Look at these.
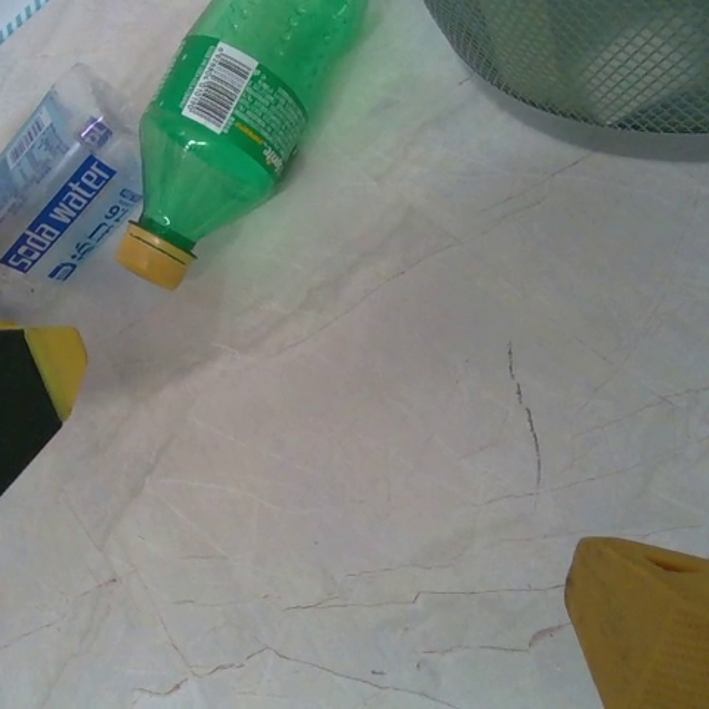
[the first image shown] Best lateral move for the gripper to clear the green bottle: right.
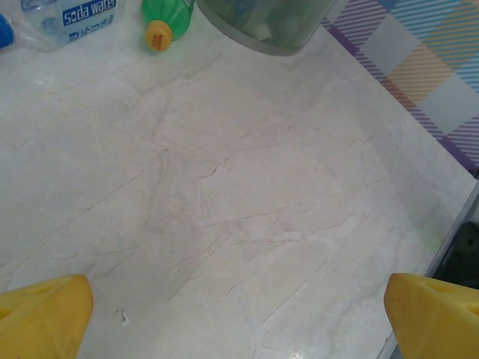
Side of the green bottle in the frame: left.
